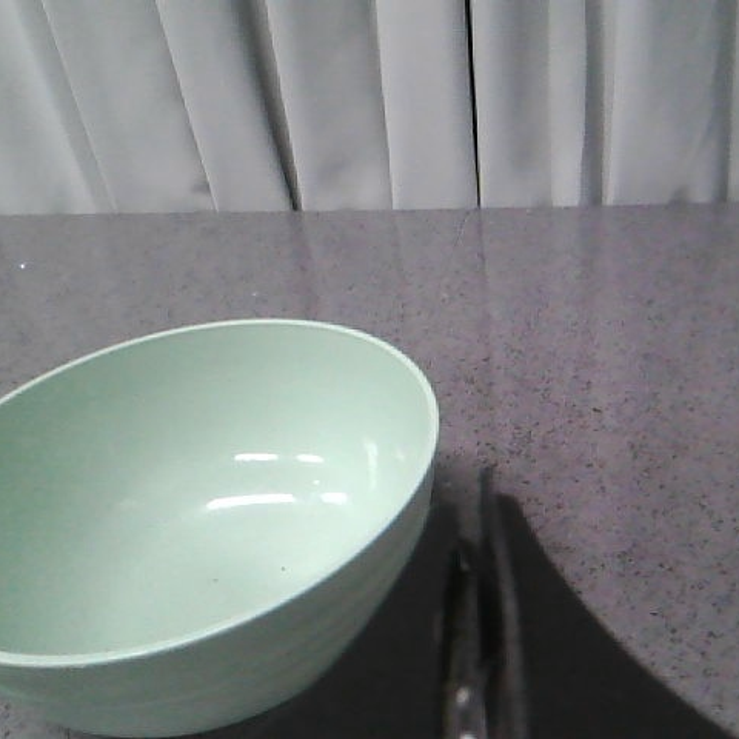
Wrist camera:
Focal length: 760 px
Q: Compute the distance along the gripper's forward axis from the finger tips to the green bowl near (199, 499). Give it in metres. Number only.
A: 0.23
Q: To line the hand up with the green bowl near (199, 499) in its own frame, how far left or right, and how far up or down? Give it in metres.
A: 0.13 to the left, then 0.13 down
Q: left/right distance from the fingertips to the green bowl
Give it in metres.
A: 0.13 to the left
